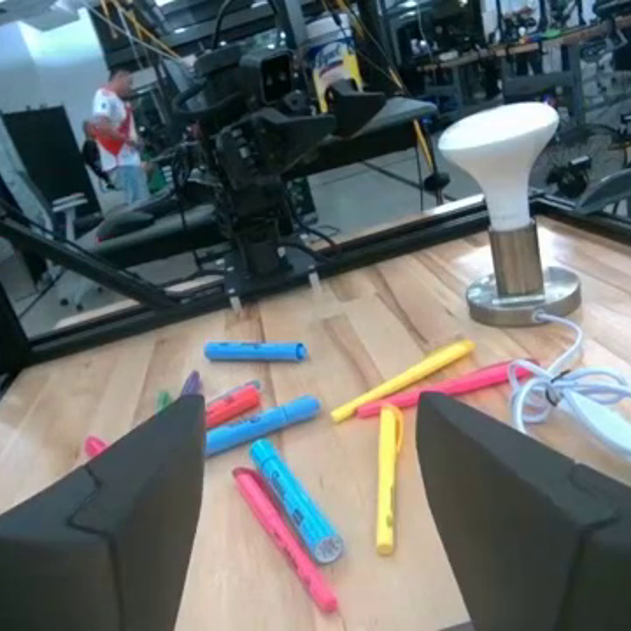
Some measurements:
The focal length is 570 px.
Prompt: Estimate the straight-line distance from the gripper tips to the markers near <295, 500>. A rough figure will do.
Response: Around 252 mm

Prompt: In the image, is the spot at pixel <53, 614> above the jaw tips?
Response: No

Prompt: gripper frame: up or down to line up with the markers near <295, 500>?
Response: Down

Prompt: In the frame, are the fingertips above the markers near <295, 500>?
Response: Yes

